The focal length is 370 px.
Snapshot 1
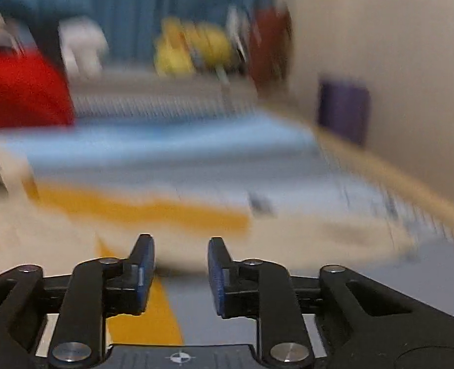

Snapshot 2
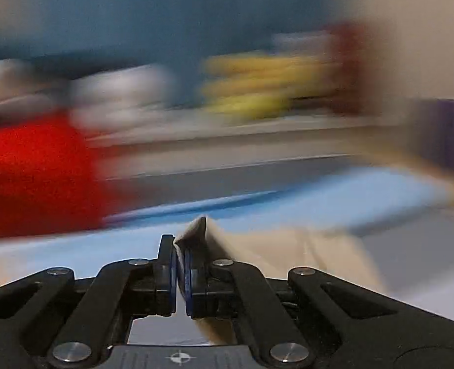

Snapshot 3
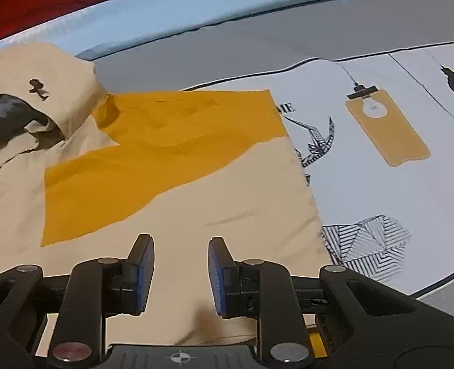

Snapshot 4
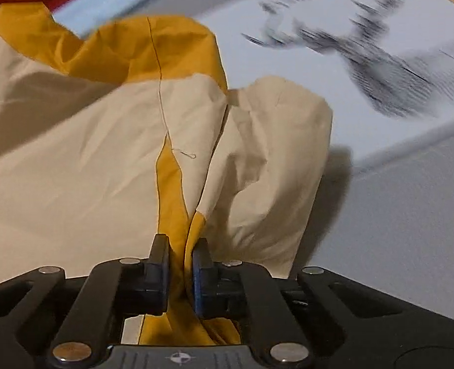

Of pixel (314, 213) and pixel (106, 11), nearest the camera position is pixel (314, 213).
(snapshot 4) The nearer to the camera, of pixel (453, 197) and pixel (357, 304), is pixel (357, 304).
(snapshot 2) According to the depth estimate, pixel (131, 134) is 1151 mm from the camera.
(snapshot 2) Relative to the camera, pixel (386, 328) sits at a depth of 65 mm.
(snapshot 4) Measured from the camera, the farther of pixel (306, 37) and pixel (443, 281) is pixel (306, 37).
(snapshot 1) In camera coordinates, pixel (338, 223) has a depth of 708 mm.
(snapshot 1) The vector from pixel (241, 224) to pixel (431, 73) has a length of 1015 mm.
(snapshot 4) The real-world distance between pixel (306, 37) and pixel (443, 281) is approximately 257 mm.
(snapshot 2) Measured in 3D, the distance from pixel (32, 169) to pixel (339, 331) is 666 mm.
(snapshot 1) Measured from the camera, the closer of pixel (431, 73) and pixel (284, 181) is pixel (284, 181).
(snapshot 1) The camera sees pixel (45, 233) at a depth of 536 mm.
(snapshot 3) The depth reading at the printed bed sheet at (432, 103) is 392 mm.
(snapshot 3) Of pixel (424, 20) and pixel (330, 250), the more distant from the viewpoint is pixel (424, 20).
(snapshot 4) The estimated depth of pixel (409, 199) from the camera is 203 mm.
